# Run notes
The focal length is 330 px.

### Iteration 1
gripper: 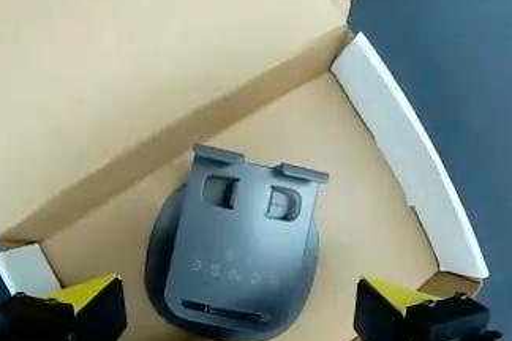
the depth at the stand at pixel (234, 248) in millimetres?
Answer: 139

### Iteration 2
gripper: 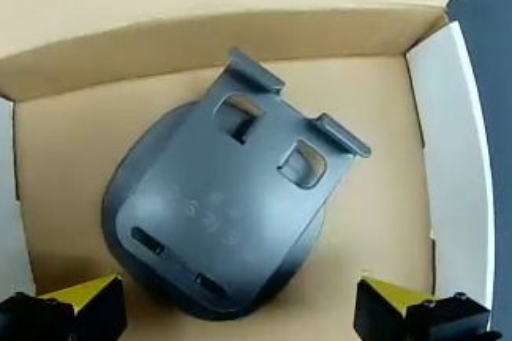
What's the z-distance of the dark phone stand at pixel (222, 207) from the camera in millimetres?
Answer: 109
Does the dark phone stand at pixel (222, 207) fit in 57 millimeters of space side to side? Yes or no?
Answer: no
